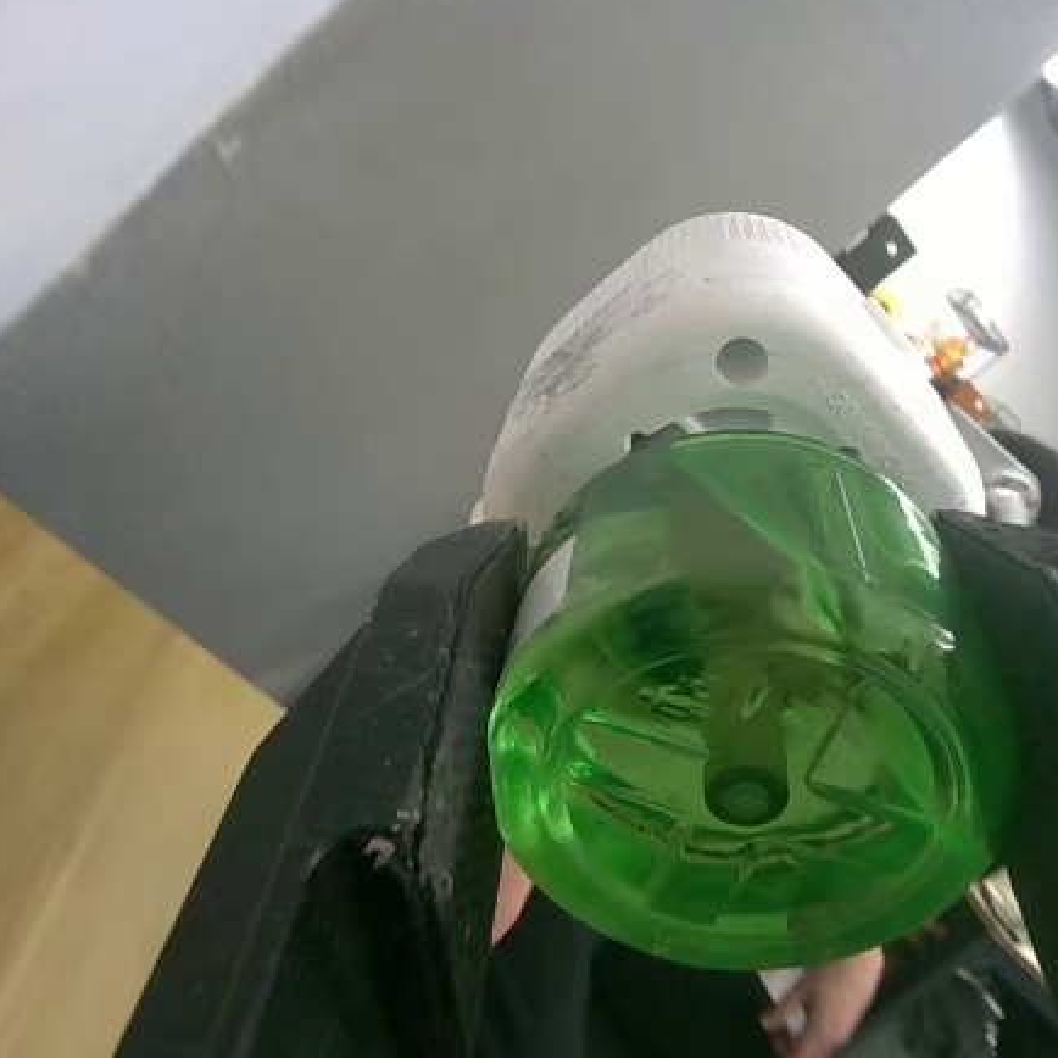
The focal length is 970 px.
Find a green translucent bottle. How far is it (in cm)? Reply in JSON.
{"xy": [752, 739], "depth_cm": 7.8}
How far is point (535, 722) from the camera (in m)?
0.078
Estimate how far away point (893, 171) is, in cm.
81.0
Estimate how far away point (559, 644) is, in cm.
7.5
